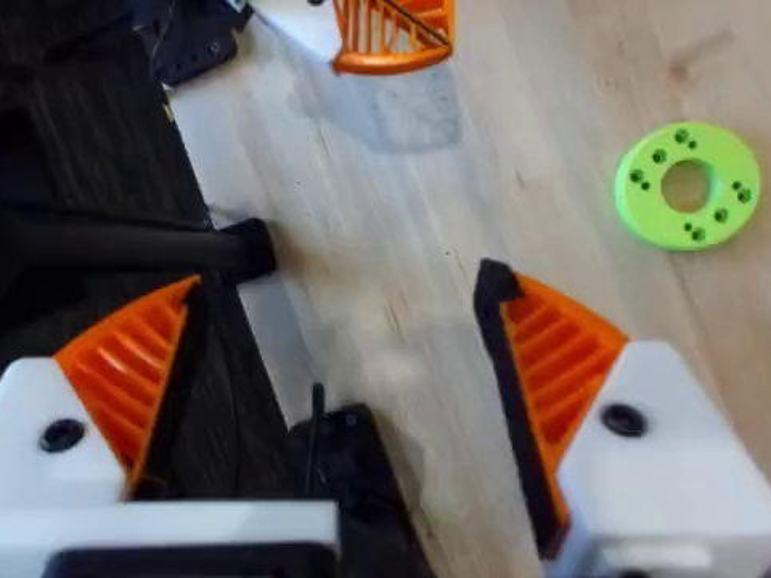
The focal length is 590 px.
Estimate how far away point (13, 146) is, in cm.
150.9
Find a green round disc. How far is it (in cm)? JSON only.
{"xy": [688, 185], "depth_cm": 41.0}
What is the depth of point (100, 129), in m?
1.457
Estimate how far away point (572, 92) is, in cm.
42.8
